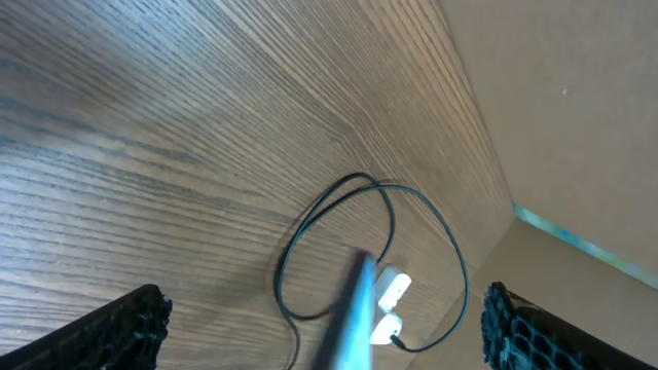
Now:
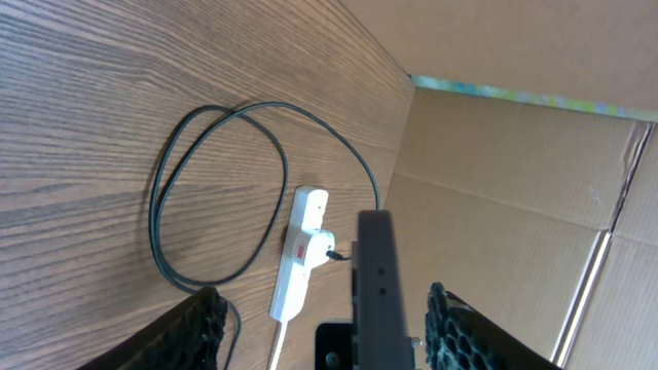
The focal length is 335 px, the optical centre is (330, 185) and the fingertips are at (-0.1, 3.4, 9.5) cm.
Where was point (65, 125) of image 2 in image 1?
[282, 155]
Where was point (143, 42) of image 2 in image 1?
[350, 116]
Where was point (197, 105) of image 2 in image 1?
[358, 170]
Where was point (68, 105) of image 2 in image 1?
[291, 143]
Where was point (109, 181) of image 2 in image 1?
[282, 203]
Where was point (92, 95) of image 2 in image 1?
[306, 141]
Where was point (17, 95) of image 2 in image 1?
[273, 128]
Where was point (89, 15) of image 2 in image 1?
[333, 92]
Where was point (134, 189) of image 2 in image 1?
[290, 215]
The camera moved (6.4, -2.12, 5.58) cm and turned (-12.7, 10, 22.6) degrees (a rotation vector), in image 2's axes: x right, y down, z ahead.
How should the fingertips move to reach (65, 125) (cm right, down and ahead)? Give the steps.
Same point in image 1: (282, 155)
Lens distortion: small
With the camera's turn undone = (282, 155) rotated by (12.7, -10, -22.6) degrees = (194, 111)
Shift in x = 194 − 65 = 129 px
Pixels from centre = 194 − 330 = -136 px
Depth = (focal length × move right − pixels from centre × move ahead) / shift = (335 × 6.4 − (-136) × 5.58) / 129 = (2144 − (-758.88)) / 129 = 2902.88 / 129 = 22.5 cm
Right of the camera ≈ -18.0 cm
Down from the camera ≈ -4.1 cm
From the fingertips = (right, down, depth) − fingertips = (-18.0, -4.1, 22.5) − (-0.1, 3.4, 9.5) = (-17.9, -7.5, 13.0) cm
Is that point where the fingertips would close? no
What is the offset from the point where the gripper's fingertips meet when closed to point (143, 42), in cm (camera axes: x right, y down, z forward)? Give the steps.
Same point in image 1: (350, 116)
Lens distortion: small
With the camera's turn undone = (350, 116) rotated by (12.7, -10, -22.6) degrees = (246, 43)
Shift in x = 246 − 143 = 103 px
Pixels from centre = 246 − 330 = -84 px
Depth = (focal length × move right − pixels from centre × move ahead) / shift = (335 × 6.4 − (-84) × 5.58) / 103 = (2144 − (-468.72)) / 103 = 2612.72 / 103 = 25.4 cm
Right of the camera ≈ -14.4 cm
Down from the camera ≈ -10.9 cm
From the fingertips = (right, down, depth) − fingertips = (-14.4, -10.9, 25.4) − (-0.1, 3.4, 9.5) = (-14.3, -14.3, 15.9) cm
Is that point where the fingertips would close? no
